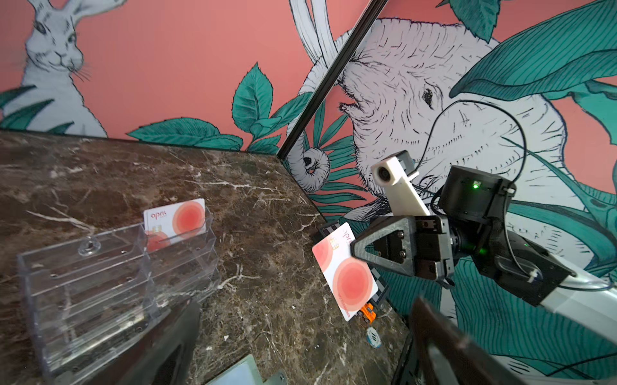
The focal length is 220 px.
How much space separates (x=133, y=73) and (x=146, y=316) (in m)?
0.438

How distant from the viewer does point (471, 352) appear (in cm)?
6.3

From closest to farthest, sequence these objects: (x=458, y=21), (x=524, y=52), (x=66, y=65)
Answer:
(x=66, y=65) → (x=524, y=52) → (x=458, y=21)

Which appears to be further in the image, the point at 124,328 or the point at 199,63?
the point at 199,63

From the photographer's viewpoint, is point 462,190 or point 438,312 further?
point 462,190

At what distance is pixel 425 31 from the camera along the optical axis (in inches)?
24.93

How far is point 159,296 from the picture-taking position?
327 mm

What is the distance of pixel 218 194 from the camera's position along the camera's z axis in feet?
1.799

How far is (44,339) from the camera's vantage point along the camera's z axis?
236 millimetres

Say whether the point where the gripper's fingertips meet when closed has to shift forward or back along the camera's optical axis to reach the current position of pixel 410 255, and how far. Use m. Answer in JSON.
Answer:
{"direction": "forward", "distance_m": 0.159}

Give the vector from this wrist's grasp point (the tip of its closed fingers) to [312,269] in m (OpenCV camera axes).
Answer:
(0.027, 0.151, 0.464)

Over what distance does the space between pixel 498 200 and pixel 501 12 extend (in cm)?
55.3

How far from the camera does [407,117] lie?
67.2 cm

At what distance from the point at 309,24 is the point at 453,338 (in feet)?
2.432

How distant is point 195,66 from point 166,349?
584mm

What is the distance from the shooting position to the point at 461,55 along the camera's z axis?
0.585 meters

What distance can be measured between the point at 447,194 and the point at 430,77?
0.487 meters

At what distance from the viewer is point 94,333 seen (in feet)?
0.855

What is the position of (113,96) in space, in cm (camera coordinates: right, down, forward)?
(-39.6, -17.6, 45.6)

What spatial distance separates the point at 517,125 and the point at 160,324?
753 millimetres

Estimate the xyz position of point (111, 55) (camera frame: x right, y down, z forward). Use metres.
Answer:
(-0.362, -0.233, 0.411)

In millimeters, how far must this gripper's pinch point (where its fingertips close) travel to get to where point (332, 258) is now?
145

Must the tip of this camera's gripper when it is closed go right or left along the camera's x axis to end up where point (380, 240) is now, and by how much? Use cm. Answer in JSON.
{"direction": "right", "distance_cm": 10.2}

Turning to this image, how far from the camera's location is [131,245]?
277mm

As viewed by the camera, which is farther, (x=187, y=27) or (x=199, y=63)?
(x=199, y=63)

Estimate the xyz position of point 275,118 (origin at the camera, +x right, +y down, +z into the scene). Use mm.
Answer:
(-98, -236, 803)

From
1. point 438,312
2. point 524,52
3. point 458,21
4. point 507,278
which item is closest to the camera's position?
point 438,312
